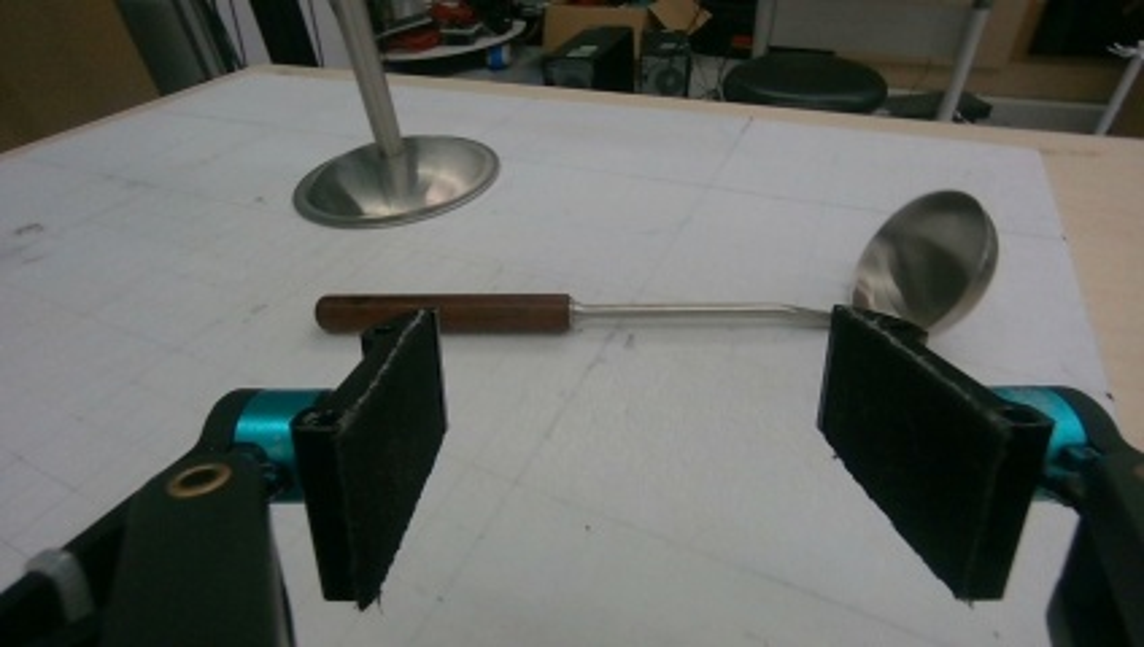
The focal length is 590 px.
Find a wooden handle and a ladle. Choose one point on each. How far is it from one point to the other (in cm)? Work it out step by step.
Wooden handle: pixel (470, 314), depth ≈ 27.3 cm
Ladle: pixel (926, 262), depth ≈ 25.4 cm
Difference across the image ≈ 20.2 cm
Depth difference = 27.3 − 25.4 = 1.9 cm
Total distance = √(difference across the image² + depth difference²) = √(20.2² + 1.9²) = 20.3 cm
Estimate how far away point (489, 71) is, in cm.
299.4
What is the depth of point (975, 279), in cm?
23.0
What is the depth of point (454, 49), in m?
2.862
